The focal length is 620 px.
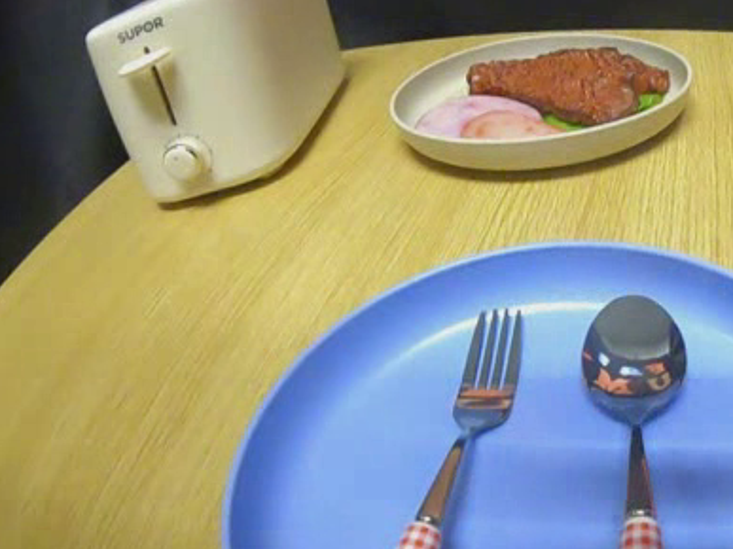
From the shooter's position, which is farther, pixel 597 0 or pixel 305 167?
pixel 597 0

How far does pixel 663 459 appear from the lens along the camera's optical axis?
0.550 ft

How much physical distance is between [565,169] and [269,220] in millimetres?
181

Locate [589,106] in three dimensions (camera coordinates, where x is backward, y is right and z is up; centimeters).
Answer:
(-34.9, 12.8, 12.0)

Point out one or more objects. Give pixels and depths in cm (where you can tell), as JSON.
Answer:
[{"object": "spoon", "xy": [635, 455], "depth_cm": 16.0}, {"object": "fork", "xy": [430, 512], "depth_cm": 16.2}, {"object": "cream toaster", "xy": [218, 72], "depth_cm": 37.0}, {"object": "round wooden table", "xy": [40, 455]}]

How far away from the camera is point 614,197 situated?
11.77 inches

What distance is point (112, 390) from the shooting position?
0.998 ft

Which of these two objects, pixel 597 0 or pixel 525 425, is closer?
pixel 525 425

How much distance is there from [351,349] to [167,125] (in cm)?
25.2

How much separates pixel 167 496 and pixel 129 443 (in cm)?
4.6

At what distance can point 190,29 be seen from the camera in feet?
1.14

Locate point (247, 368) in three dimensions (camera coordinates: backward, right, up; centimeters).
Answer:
(-28.0, -5.7, -4.6)

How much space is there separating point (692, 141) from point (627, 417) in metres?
0.23

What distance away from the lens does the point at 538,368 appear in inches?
8.45

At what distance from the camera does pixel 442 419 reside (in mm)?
210

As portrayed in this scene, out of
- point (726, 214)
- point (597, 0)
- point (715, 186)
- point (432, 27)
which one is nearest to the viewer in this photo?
point (726, 214)

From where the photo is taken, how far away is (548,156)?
0.31 m

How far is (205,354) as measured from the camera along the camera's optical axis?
0.30 meters
